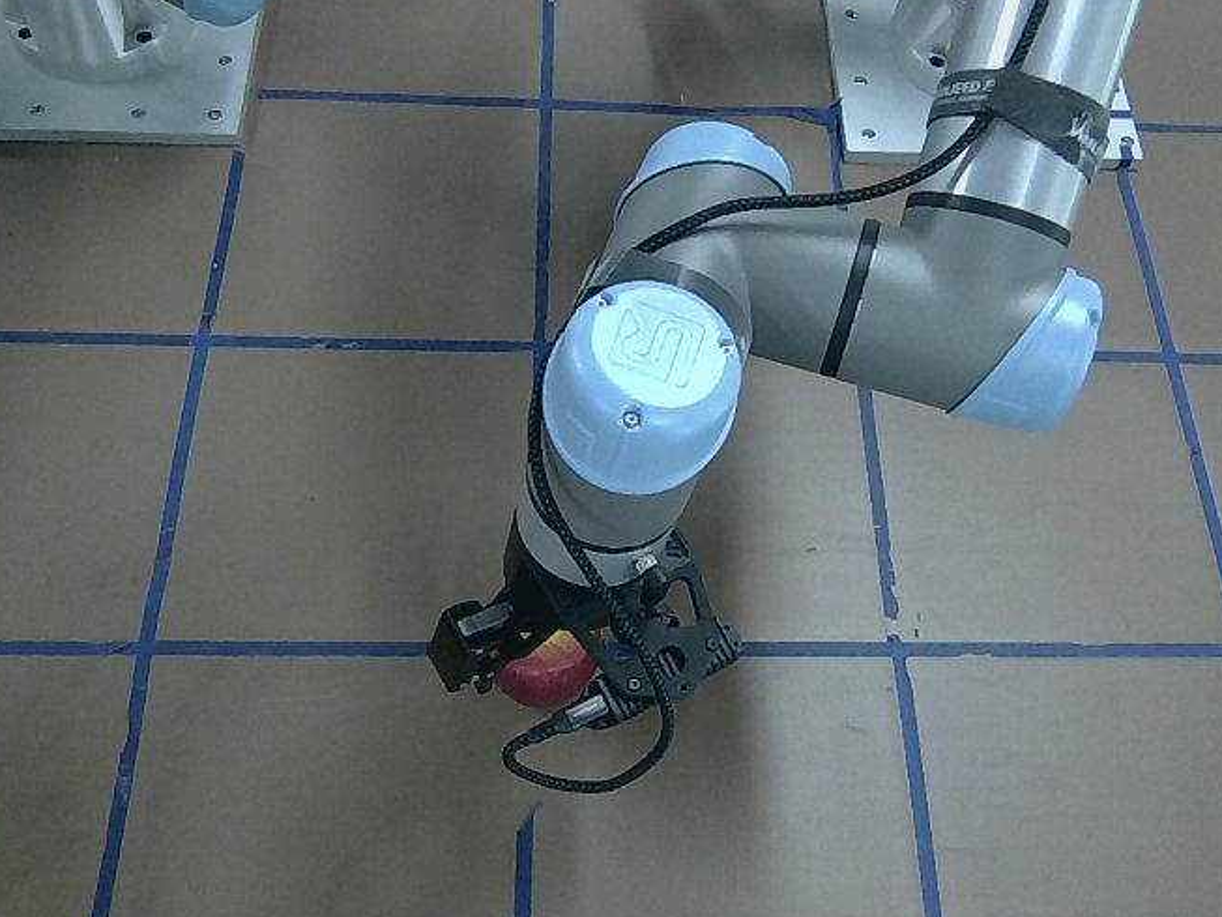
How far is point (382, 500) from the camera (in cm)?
90.5
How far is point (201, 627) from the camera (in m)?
0.852
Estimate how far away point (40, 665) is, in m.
0.833
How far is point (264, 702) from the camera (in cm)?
82.8
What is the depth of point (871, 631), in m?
0.872
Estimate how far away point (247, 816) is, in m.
0.794
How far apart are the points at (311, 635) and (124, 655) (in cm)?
11.7
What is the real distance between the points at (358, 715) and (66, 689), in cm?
18.6
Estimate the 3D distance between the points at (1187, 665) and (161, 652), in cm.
67.3
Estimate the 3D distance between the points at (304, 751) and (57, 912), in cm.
16.3
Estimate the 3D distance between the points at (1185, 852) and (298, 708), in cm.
56.1
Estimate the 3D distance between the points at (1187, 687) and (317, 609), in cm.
57.7
